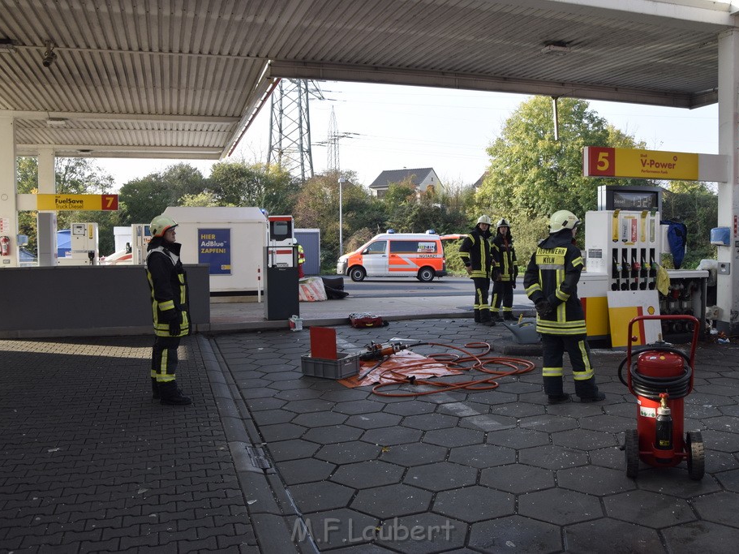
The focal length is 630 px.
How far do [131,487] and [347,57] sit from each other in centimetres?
992

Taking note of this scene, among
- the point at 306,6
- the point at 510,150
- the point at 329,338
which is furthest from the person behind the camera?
the point at 510,150

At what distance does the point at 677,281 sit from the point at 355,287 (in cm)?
1555

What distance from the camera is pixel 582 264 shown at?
19.8ft

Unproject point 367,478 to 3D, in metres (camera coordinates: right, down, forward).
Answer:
(-0.02, 1.40, 4.42)

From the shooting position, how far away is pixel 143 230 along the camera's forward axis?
1836 cm

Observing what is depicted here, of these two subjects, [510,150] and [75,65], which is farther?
[510,150]

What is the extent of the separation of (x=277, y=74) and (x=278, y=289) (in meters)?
4.34

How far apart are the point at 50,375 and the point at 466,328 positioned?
267 inches

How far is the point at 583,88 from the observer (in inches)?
590

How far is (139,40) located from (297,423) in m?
8.58

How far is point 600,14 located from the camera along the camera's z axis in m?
9.66

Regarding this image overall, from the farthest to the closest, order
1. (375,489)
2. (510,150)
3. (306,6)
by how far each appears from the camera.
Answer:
(510,150) > (306,6) > (375,489)

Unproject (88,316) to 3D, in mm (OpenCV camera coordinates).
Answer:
(-4819, 683, 10920)

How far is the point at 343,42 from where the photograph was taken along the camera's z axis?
11.4 metres

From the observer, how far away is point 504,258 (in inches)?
471

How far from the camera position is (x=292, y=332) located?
11389 millimetres

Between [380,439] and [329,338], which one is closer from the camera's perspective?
[380,439]

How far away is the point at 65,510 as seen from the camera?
12.4 feet

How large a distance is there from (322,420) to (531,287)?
240cm

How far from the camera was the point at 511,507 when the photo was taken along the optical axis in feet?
12.8

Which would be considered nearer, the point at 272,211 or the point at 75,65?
the point at 75,65

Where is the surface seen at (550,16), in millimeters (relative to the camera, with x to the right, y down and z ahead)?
(2905, -4180, 10175)
